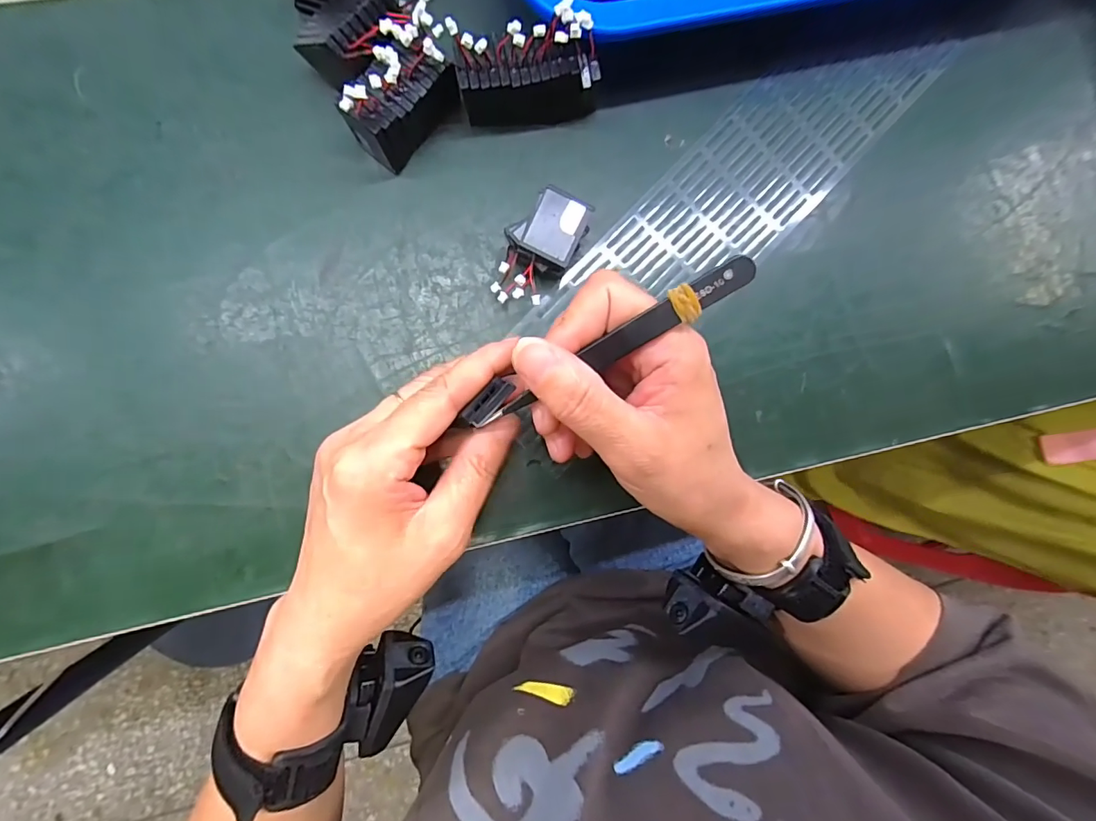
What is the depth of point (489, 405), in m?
0.20
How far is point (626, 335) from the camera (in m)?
0.19
